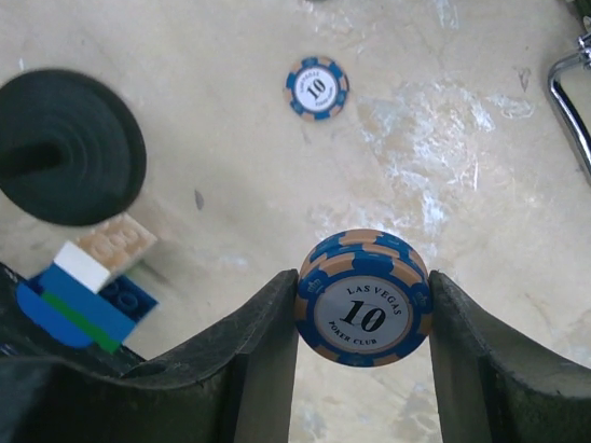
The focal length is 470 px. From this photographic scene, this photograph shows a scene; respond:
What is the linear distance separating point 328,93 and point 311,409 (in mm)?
250

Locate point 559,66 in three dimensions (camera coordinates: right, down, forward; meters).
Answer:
(0.158, -0.094, 0.260)

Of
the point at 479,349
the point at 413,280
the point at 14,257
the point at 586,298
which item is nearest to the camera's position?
the point at 479,349

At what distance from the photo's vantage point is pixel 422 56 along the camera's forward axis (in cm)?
29.3

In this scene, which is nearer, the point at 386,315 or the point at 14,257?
the point at 386,315

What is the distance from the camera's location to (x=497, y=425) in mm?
70

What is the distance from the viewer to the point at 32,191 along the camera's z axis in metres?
0.35

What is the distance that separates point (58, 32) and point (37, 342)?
23.7cm

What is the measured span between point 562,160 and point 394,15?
14.7cm

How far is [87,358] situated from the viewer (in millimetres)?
403

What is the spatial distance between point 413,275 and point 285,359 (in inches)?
1.56

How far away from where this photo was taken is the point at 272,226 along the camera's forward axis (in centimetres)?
34.6

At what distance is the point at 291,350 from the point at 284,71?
0.23 meters

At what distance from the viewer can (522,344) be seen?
3.23 inches

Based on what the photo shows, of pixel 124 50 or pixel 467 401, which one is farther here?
pixel 124 50

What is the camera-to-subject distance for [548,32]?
27.3cm

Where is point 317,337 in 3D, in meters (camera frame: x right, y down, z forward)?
(0.007, 0.034, 0.136)

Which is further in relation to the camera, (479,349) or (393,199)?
(393,199)

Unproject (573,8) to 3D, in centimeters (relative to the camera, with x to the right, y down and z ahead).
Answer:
(17.1, -13.3, 26.6)

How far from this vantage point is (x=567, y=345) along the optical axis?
1.074ft

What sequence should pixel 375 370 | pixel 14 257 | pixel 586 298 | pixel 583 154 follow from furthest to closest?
pixel 14 257, pixel 375 370, pixel 586 298, pixel 583 154

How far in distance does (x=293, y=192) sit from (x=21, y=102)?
0.613 feet

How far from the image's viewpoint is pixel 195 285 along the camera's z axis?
1.219ft
